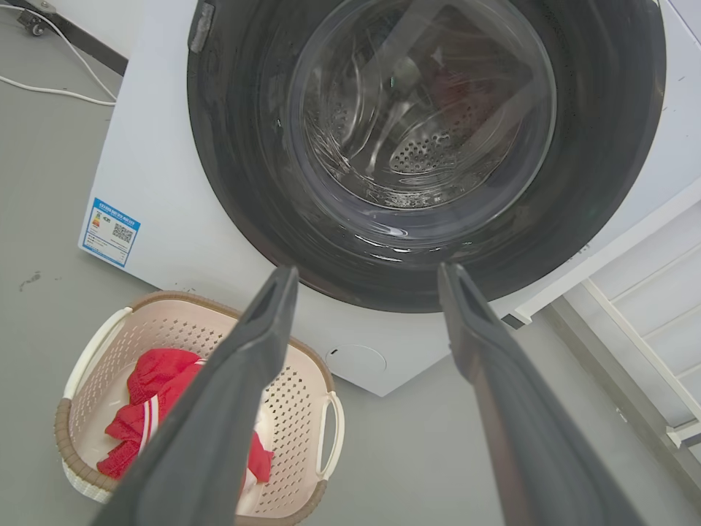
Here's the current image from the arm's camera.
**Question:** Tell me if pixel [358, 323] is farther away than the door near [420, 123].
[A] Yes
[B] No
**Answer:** A

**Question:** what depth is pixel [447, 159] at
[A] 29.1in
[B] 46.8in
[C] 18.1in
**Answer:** C

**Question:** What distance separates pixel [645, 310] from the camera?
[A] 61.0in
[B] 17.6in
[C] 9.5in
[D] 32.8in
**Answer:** A

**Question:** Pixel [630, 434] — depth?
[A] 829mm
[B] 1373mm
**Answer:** B

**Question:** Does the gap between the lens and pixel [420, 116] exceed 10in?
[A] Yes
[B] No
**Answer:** A

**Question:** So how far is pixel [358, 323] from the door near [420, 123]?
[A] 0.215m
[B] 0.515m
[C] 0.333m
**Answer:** C

